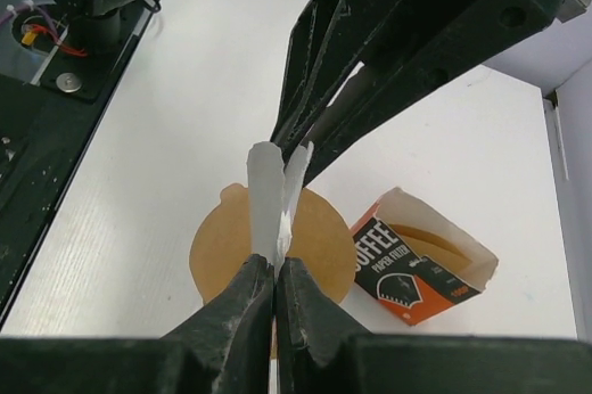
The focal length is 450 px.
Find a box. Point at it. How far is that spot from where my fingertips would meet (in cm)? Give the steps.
Where the fingertips would meet: pixel (274, 267), depth: about 14.9 cm
Box: pixel (422, 265), depth: about 45.8 cm
Ahead = object depth - fingertip depth = 45.8 - 14.9 = 30.9 cm
Right of the fingertips: about 14.7 cm
Down from the fingertips: about 3.7 cm
Distance = sqrt(ahead^2 + right^2 + down^2) = sqrt(30.9^2 + 14.7^2 + 3.7^2) = 34.4 cm
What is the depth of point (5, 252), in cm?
45.8
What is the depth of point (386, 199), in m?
0.479
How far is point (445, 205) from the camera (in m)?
0.655
